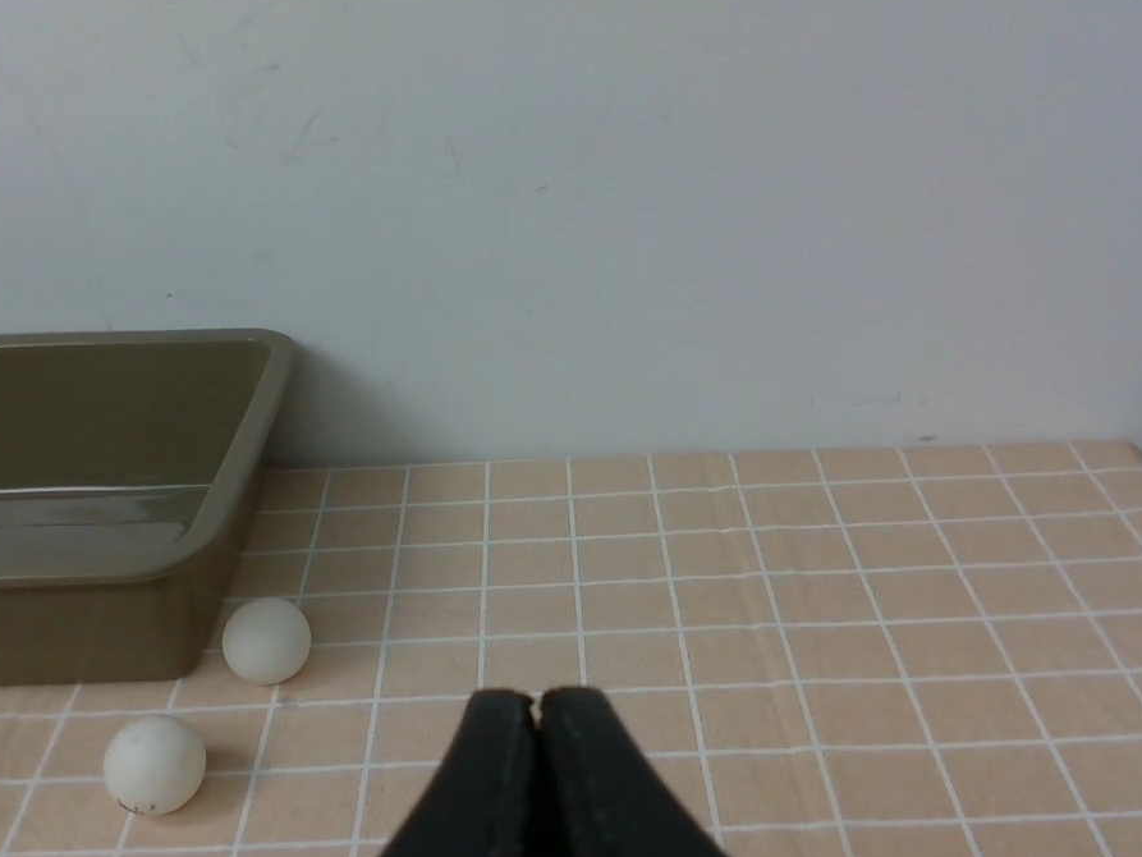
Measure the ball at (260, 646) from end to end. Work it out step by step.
Actual span: about 4.0 cm
Endpoints: (235, 672), (298, 609)
Span in pixels = sqrt((298 - 235)^2 + (672 - 609)^2) = 89 px
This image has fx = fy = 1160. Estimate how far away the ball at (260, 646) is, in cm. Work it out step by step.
Depth = focal length * actual span / span in pixels = 1160 * 4.0 / 89 = 52.1 cm
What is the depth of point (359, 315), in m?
0.657
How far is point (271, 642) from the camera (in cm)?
52.4
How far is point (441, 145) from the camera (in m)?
0.598
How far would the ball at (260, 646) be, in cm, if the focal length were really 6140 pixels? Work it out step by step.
Depth = focal length * actual span / span in pixels = 6140 * 4.0 / 89 = 276.0 cm
